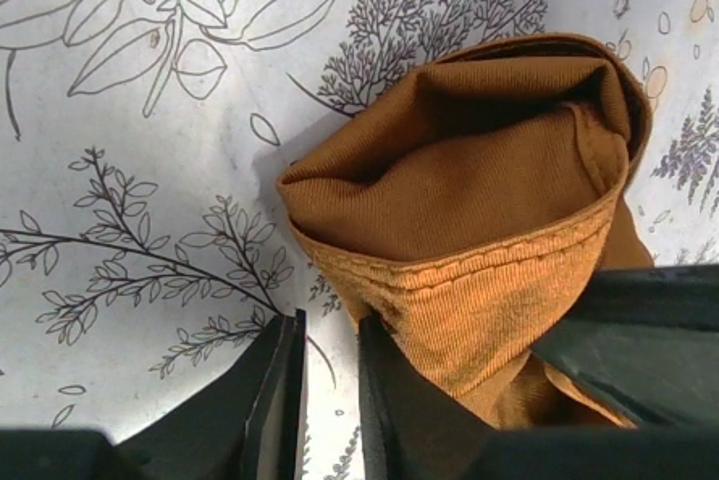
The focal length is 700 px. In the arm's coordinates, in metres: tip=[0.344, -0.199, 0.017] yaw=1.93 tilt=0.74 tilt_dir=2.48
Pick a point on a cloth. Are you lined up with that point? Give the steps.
Cloth: pixel (454, 202)
Spot straight below the gripper: (308, 309)
Gap right in the picture ≈ 0.015 m
Gap up in the picture ≈ 0.033 m
Picture right, in the arm's axes = (cos(yaw), sin(yaw)) = (cos(1.93), sin(1.93)) = (-0.352, 0.936)
Picture up, in the arm's axes = (-sin(yaw), cos(yaw)) = (-0.936, -0.352)
Move = gap right * picture right + gap up * picture up = 0.015 * (-0.352, 0.936) + 0.033 * (-0.936, -0.352) = (-0.036, 0.002) m
Target = tip + move = (0.344, -0.199) + (-0.036, 0.002) = (0.308, -0.197) m
Length of the move = sqrt((-0.036)^2 + 0.002^2) = 0.036 m
Lined up (within 0.02 m)? 0.036 >= 0.02, so no
